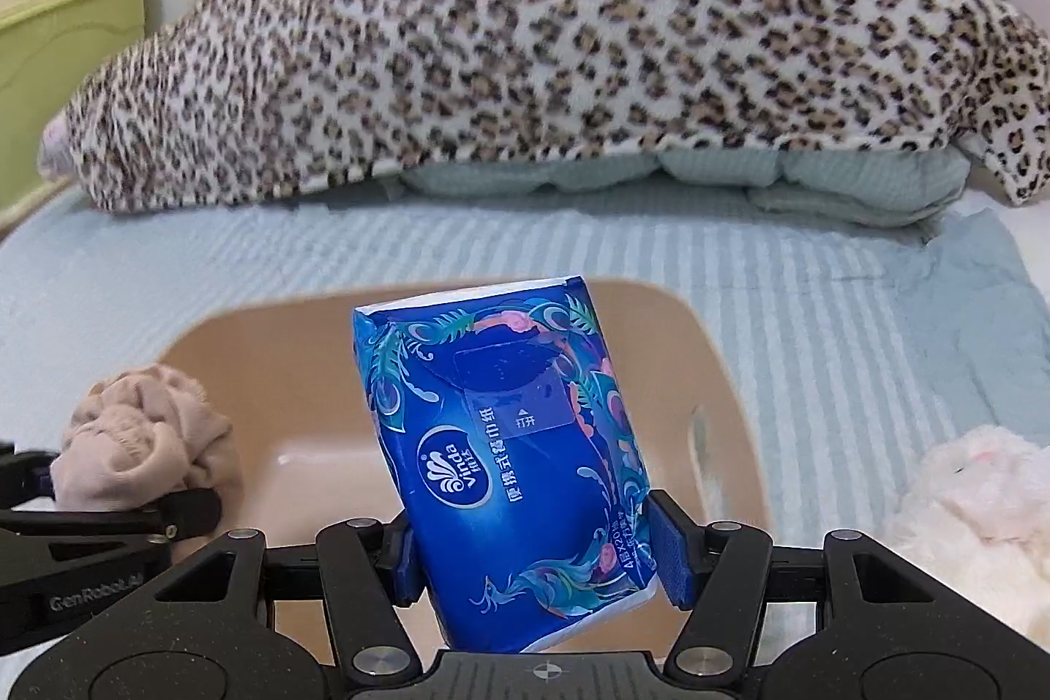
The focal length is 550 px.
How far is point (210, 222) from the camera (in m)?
0.612
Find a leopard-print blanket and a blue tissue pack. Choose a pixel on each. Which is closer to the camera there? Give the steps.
Leopard-print blanket: pixel (511, 18), depth: about 45.1 cm
Blue tissue pack: pixel (503, 428), depth: about 12.1 cm
Comparison: 12.1 < 45.1
Closer to the camera: blue tissue pack
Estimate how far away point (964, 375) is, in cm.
37.2
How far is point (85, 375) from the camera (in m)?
0.397
